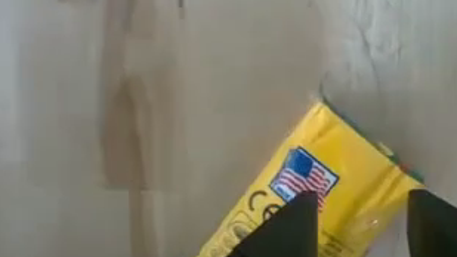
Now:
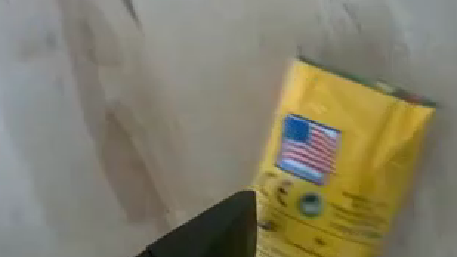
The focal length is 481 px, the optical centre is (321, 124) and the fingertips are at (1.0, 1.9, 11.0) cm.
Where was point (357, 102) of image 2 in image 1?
[359, 156]
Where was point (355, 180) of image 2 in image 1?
[335, 223]
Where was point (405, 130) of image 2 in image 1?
[390, 194]
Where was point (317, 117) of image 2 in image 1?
[322, 158]
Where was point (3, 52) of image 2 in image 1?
out of view
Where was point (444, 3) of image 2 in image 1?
[456, 95]
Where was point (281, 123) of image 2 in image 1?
[287, 152]
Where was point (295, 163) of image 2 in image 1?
[288, 190]
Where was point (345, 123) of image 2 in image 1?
[344, 171]
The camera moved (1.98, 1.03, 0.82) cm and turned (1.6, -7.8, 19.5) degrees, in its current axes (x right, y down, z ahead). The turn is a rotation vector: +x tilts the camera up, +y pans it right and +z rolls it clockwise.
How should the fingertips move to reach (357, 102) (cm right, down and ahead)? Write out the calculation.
Same point in image 1: (359, 156)
Lens distortion: small
With the camera's turn undone = (359, 156) rotated by (-1.6, 7.8, -19.5) degrees = (436, 144)
Disparity in x = 436 - 357 = 79 px
Pixels from centre = 436 - 321 = 115 px
Depth = (focal length × move right - pixels from centre × move ahead) / disparity = (481 × 1.98 - 115 × 0.82) / 79 = (952.38 - 94.3) / 79 = 858.08 / 79 = 10.9 cm
Right of the camera = (x - centre x) × depth / focal length = (357 - 321) × 10.9 / 481 = 0.8 cm
Down from the camera = (y - centre y) × depth / focal length = (102 - 124) × 10.9 / 481 = -0.5 cm
Offset = (right, down, depth) - fingertips = (0.8, -0.5, 10.9) - (1.0, 1.9, 11.0) = (-0.2, -2.4, -0.1) cm
Would closing now pinch that exact spot? no
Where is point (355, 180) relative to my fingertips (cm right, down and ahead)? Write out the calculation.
Same point in image 1: (335, 223)
Lens distortion: small
With the camera's turn undone = (335, 223) rotated by (-1.6, 7.8, -19.5) degrees = (436, 217)
Disparity in x = 436 - 355 = 81 px
Pixels from centre = 436 - 321 = 115 px
Depth = (focal length × move right - pixels from centre × move ahead) / disparity = (481 × 1.98 - 115 × 0.82) / 81 = (952.38 - 94.3) / 81 = 858.08 / 81 = 10.6 cm
Right of the camera = (x - centre x) × depth / focal length = (355 - 321) × 10.6 / 481 = 0.7 cm
Down from the camera = (y - centre y) × depth / focal length = (180 - 124) × 10.6 / 481 = 1.2 cm
Offset = (right, down, depth) - fingertips = (0.7, 1.2, 10.6) - (1.0, 1.9, 11.0) = (-0.3, -0.7, -0.4) cm
Would closing now pinch that exact spot? yes
